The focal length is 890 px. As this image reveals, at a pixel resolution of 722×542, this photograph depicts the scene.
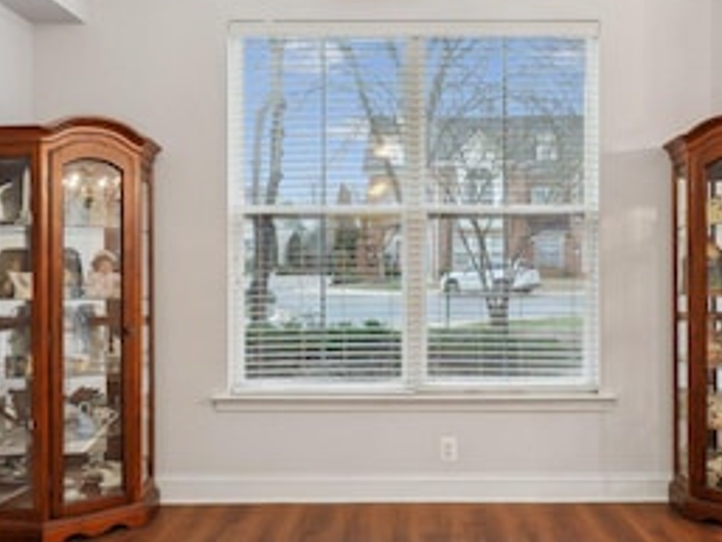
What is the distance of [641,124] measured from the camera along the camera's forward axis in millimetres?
4572

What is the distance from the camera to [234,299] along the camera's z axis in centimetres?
473

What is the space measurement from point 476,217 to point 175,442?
1.96 m

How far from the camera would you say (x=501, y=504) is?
452 cm

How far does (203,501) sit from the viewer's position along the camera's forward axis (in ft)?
15.3

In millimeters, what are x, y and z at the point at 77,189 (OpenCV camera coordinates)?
(-1287, -369, 4185)

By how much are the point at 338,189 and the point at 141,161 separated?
99 cm

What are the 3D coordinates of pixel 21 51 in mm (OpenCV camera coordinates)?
(-1704, -1103, 4654)

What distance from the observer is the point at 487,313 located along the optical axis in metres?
4.67

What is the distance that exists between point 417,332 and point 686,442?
146 cm

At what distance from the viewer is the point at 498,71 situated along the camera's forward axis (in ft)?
15.3

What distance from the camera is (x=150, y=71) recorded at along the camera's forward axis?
474cm

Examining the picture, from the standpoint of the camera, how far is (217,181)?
15.5 ft

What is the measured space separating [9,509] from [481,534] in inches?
83.1

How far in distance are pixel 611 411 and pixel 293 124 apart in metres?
2.24

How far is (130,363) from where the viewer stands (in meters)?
4.31

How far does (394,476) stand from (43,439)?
171cm

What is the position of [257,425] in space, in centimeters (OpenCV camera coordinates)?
(-53, 81, 466)
